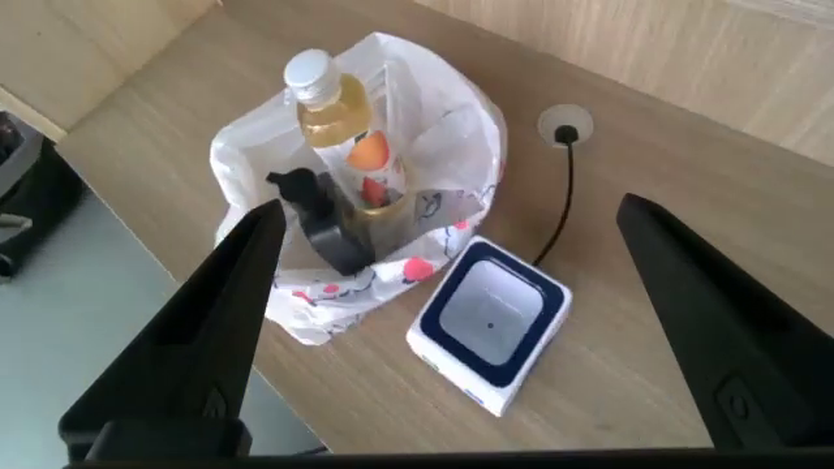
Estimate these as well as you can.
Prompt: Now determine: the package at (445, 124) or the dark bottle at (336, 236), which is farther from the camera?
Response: the package

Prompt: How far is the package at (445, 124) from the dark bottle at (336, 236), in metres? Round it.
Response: 0.18 metres

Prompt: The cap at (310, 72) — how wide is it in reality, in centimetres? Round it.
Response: 4 centimetres

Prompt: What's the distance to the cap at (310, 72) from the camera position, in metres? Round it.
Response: 0.31 metres

